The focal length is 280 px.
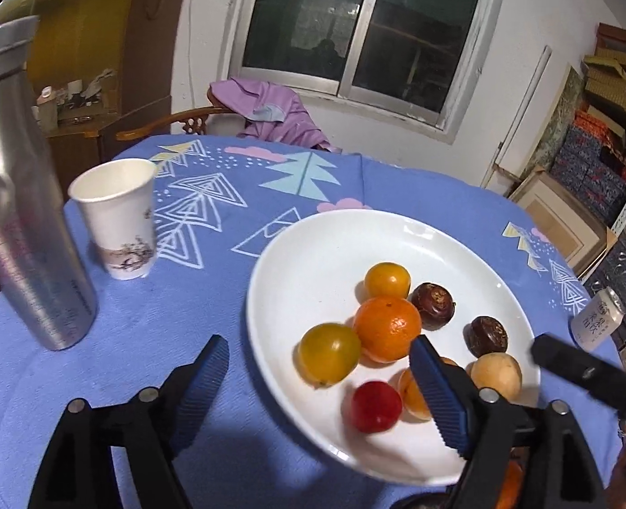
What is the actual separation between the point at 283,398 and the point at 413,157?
4.454 feet

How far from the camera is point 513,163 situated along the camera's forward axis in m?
1.18

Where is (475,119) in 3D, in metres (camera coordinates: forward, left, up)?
(1.093, -0.804, 0.688)

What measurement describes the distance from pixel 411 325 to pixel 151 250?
20.8 cm

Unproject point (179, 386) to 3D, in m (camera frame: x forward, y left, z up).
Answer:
(0.075, 0.044, -0.042)

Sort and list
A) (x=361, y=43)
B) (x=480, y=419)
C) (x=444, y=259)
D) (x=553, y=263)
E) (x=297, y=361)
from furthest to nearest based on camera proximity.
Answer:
(x=361, y=43) > (x=553, y=263) > (x=444, y=259) > (x=297, y=361) > (x=480, y=419)

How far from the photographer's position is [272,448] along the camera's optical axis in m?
0.13

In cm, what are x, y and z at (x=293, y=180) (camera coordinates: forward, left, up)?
(36.2, 2.6, 10.0)

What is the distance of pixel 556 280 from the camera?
34.9 cm

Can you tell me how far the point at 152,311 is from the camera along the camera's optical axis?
0.597ft

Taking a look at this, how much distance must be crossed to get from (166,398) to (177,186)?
0.953 ft

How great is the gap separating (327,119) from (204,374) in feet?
4.16

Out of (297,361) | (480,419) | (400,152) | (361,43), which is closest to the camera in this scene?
(480,419)

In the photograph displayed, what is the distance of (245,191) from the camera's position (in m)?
0.32

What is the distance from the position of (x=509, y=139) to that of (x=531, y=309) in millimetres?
1307

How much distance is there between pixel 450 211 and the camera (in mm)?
409

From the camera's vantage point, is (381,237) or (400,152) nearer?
(381,237)

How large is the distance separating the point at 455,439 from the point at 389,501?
10.7 centimetres

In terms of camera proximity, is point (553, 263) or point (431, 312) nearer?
point (431, 312)

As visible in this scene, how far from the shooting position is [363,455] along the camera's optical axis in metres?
0.12

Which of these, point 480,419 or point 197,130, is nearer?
point 480,419

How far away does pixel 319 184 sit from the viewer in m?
0.37

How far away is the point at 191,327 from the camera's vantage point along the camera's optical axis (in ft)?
0.59
